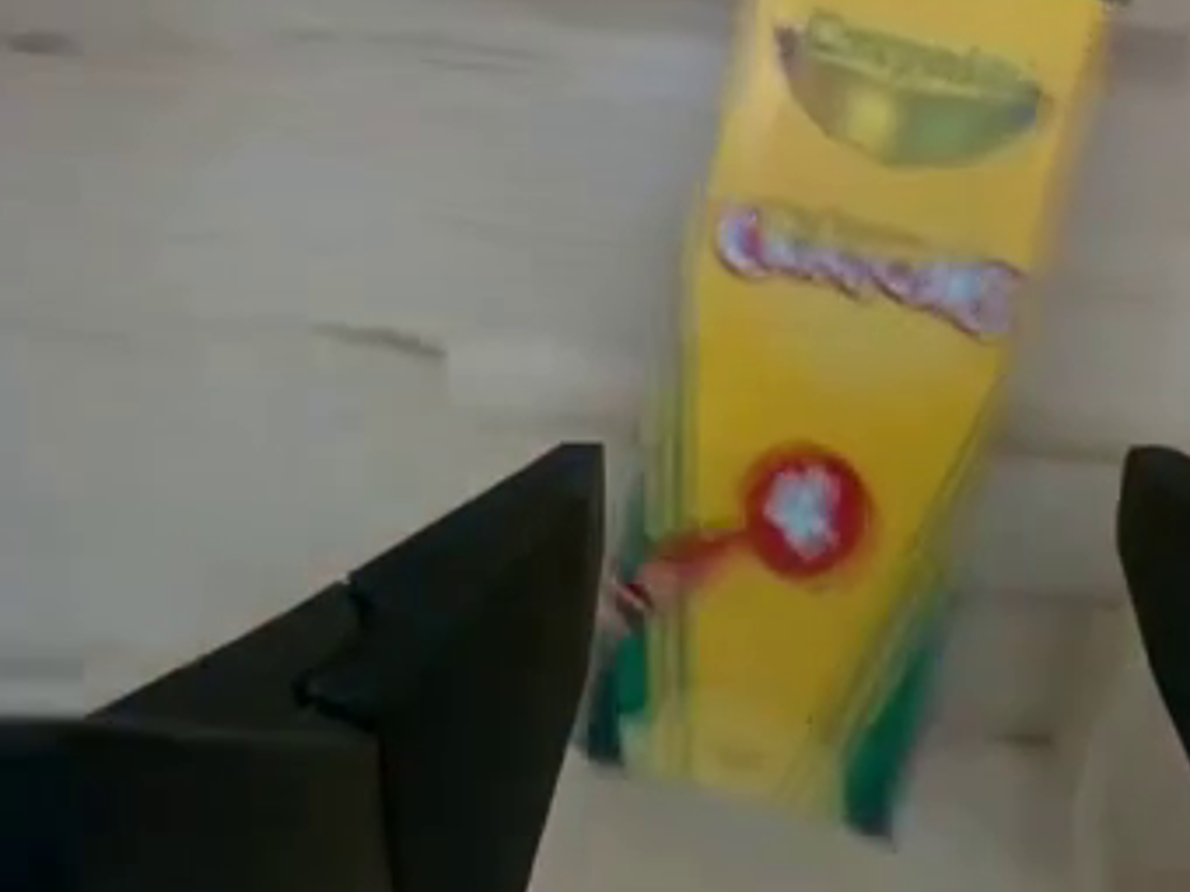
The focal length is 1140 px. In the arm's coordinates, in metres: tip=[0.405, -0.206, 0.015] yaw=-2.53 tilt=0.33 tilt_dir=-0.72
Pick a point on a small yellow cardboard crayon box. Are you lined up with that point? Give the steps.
Small yellow cardboard crayon box: at (845, 362)
Spot straight below the gripper: (868, 466)
Gap right in the picture ≈ -0.002 m
Gap up in the picture ≈ 0.011 m
Picture right, in the arm's axes = (cos(yaw), sin(yaw)) = (cos(-2.53), sin(-2.53)) = (-0.819, -0.574)
Picture up, in the arm's axes = (-sin(yaw), cos(yaw)) = (0.574, -0.819)
Move = gap right × picture right + gap up × picture up = -0.002 × (-0.819, -0.574) + 0.011 × (0.574, -0.819) = (0.008, -0.008) m
New position = tip + move = (0.405, -0.206) + (0.008, -0.008) = (0.413, -0.214) m
Length of the move = √(0.008² + (-0.008)²) = 0.011 m
Lined up (within 0.02 m)? 0.011 < 0.02, so yes
